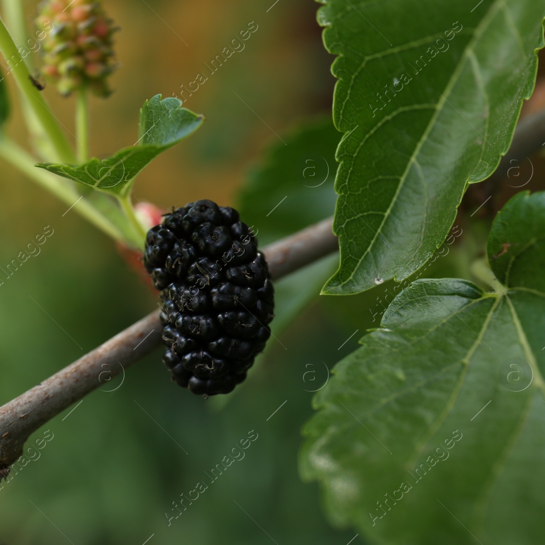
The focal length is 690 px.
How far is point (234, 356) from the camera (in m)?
0.082
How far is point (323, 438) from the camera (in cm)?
6.9
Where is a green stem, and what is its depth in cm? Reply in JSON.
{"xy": [82, 126], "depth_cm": 10.3}
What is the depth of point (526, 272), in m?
0.077
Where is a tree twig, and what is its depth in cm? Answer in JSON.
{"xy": [53, 394], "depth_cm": 7.9}
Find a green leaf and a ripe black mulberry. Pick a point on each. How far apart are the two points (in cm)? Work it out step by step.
Green leaf: at (138, 155), depth ~ 7.1 cm
Ripe black mulberry: at (209, 295), depth ~ 8.2 cm
Offset across the image ~ 1.7 cm
Depth offset = 8.2 - 7.1 = 1.1 cm
Total distance = sqrt(offset across the image**2 + depth offset**2) = sqrt(1.7**2 + 1.1**2) = 2.0 cm
